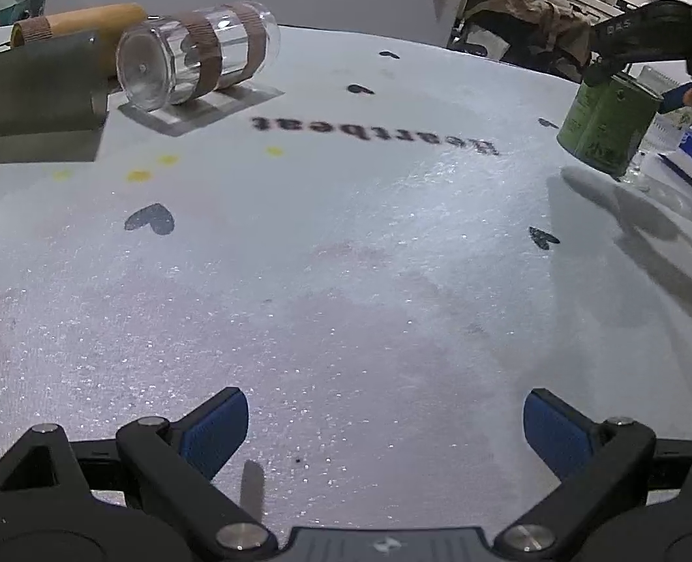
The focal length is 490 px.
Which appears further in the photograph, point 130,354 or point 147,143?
point 147,143

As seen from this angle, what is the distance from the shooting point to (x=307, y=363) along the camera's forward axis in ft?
0.666

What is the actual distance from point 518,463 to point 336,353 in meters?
0.091

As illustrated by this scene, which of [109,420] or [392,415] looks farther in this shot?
[392,415]

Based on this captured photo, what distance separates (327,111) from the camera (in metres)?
0.403

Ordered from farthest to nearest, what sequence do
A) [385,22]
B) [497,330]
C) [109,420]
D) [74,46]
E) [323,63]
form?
1. [385,22]
2. [323,63]
3. [74,46]
4. [497,330]
5. [109,420]

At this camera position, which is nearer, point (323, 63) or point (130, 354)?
point (130, 354)

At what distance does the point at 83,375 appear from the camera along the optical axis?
0.570ft

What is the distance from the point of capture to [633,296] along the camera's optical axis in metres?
0.288

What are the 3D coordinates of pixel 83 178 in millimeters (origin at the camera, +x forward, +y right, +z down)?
(269, -166, -63)

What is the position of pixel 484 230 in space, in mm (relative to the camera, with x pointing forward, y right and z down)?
(308, 90, -33)

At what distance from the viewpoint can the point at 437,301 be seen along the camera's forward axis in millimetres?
248

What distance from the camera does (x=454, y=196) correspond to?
334mm

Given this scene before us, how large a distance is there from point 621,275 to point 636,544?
0.300 m

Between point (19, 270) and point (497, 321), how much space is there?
0.248m

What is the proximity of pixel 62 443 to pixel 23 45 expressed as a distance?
0.313m

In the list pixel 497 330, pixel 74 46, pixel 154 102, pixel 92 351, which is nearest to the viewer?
pixel 92 351

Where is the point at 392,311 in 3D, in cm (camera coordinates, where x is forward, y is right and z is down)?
(23.6, 2.2, 1.5)

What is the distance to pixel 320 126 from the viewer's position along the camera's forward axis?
377 millimetres

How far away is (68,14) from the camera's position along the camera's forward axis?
0.320 meters

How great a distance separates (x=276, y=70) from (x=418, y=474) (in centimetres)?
42.0

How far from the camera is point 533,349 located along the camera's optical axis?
0.234 metres

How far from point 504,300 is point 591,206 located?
0.184 metres
